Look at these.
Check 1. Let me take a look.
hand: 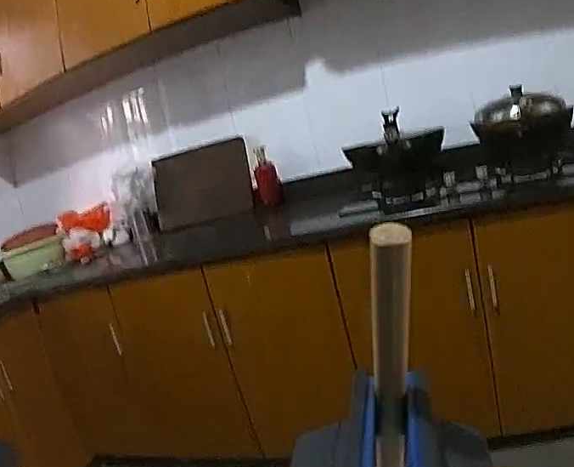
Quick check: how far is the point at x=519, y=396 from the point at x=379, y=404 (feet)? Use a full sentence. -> In the real scene, the point at x=519, y=396 and the point at x=379, y=404 are separated by 4.6 ft, point to point.
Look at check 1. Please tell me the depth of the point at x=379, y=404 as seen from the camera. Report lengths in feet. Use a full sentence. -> The camera sees the point at x=379, y=404 at a depth of 0.4 ft.
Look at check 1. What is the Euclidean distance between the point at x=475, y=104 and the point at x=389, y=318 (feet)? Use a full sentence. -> The actual distance between the point at x=475, y=104 and the point at x=389, y=318 is close to 5.8 ft.
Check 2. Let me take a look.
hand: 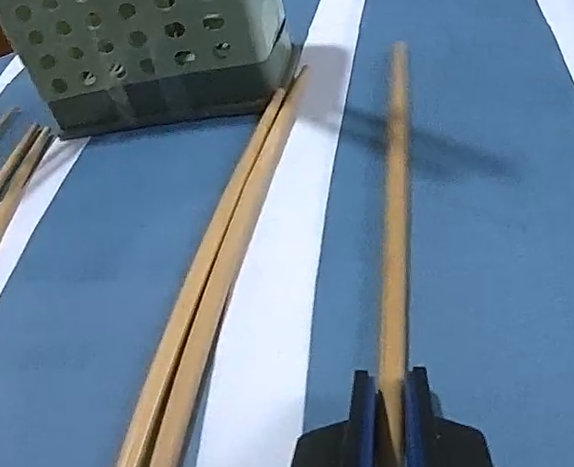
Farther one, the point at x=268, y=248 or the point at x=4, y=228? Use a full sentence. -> Of the point at x=268, y=248 and the point at x=4, y=228, the more distant from the viewpoint is the point at x=4, y=228.
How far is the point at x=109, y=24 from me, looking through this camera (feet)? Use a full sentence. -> The point at x=109, y=24 lies at roughly 0.7 ft from the camera.
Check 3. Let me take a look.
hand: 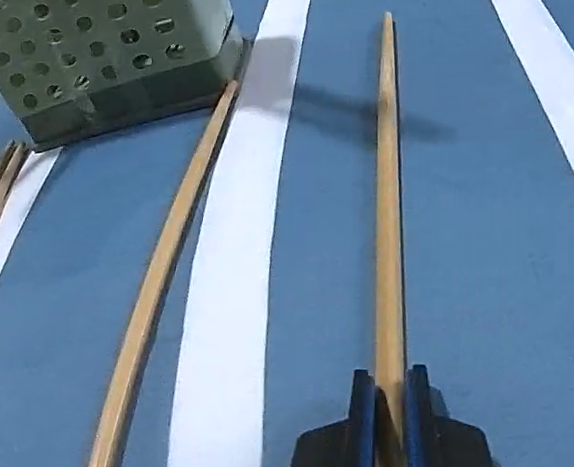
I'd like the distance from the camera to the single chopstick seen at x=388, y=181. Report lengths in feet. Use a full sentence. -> From the lens, the single chopstick seen at x=388, y=181 is about 0.6 ft away.
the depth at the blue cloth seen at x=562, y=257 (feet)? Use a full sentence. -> Relative to the camera, the blue cloth seen at x=562, y=257 sits at a depth of 0.4 ft.
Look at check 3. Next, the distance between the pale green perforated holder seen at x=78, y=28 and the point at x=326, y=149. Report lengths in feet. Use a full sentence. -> A straight line from the pale green perforated holder seen at x=78, y=28 to the point at x=326, y=149 would be 0.4 ft long.
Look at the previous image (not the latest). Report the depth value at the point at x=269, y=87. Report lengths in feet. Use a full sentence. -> The range from the camera to the point at x=269, y=87 is 0.7 ft.
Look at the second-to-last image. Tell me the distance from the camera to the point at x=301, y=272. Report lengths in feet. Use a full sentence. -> From where the picture was taken, the point at x=301, y=272 is about 0.5 ft away.
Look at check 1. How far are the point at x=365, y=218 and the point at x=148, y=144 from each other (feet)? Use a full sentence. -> The estimated distance from the point at x=148, y=144 to the point at x=365, y=218 is 3.8 ft.
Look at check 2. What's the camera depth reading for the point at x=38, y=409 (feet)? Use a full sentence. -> Seen from the camera, the point at x=38, y=409 lies at a depth of 0.5 ft.
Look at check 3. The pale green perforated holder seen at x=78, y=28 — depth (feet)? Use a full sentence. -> The depth of the pale green perforated holder seen at x=78, y=28 is 0.7 ft.
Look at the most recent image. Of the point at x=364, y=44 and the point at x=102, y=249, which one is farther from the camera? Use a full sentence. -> Depth comparison of the point at x=102, y=249 and the point at x=364, y=44: the farther is the point at x=364, y=44.
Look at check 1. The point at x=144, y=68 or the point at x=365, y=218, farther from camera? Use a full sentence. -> Of the point at x=144, y=68 and the point at x=365, y=218, the camera is farther from the point at x=144, y=68.
